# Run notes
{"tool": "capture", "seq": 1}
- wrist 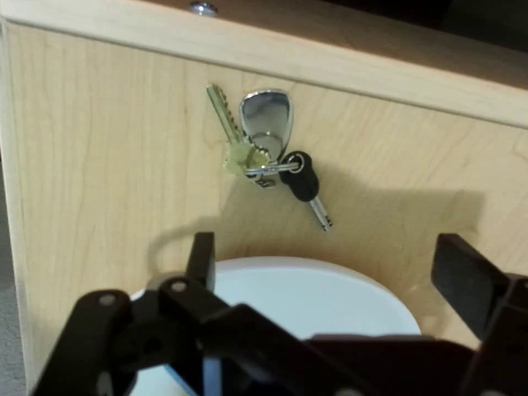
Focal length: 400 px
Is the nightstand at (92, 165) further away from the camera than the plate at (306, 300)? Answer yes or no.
no
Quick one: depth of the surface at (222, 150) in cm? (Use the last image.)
roughly 20.9 centimetres
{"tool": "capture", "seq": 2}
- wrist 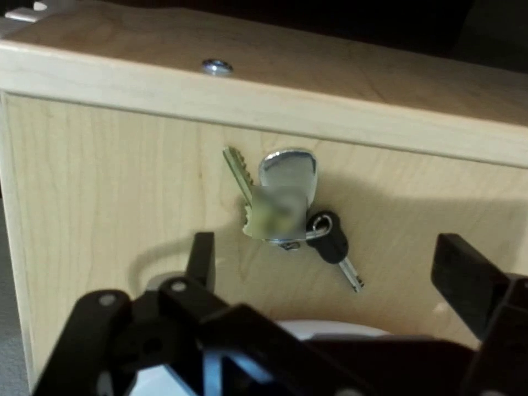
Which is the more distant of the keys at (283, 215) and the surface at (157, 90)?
the keys at (283, 215)
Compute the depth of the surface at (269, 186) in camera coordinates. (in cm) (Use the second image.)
roughly 18.4 centimetres
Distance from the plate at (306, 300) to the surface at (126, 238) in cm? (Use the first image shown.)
roughly 12.5 centimetres
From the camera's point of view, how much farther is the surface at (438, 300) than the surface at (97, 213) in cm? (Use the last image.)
roughly 5.8 centimetres
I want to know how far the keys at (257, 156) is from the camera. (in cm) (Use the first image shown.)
roughly 21.2 centimetres
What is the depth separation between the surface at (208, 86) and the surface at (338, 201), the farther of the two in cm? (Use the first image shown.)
roughly 5.0 centimetres
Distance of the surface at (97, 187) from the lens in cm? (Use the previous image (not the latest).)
roughly 21.2 centimetres
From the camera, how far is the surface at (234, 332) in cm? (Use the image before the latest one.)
roughly 8.8 centimetres
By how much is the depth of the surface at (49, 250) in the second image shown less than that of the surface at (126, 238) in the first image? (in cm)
4.2 centimetres
